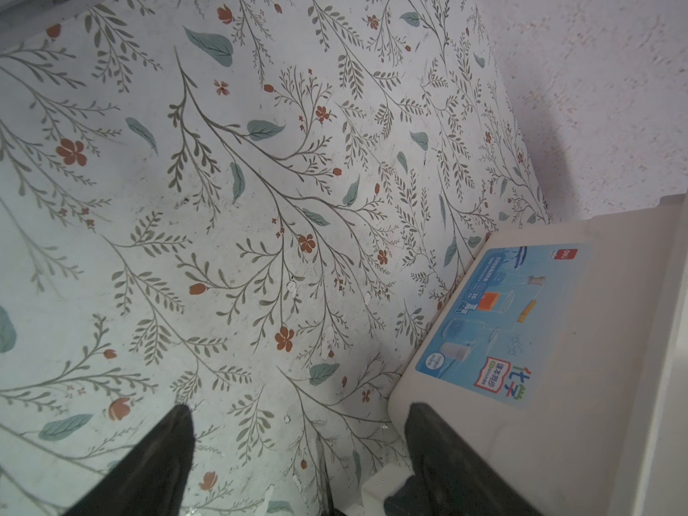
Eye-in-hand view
### The surface at x=462, y=73 — depth (cm)? Round it. Just the number.
38

### What's the depth of the surface at x=498, y=396 in this frame (cm)? Round it. Just the number.
24

### What's nearer the camera in this picture, the surface at x=207, y=29 or the surface at x=526, y=44?
surface at x=207, y=29

### Find the depth of the surface at x=2, y=450. Answer in cm. Round it. Just the number.
13

### Need depth of the surface at x=294, y=205 from the camera. Answer in cm. Round it. Just the number.
23

### Estimate how far the surface at x=263, y=184 lies from the surface at x=526, y=44 in the physical scene. Answer in cm. Round it. Just the number.
44

### The surface at x=294, y=205 is how far from the surface at x=498, y=396 (cm)? Round it. Just the number.
21

### Depth reading at the surface at x=263, y=184 (cm)? Round it. Just the number.
22

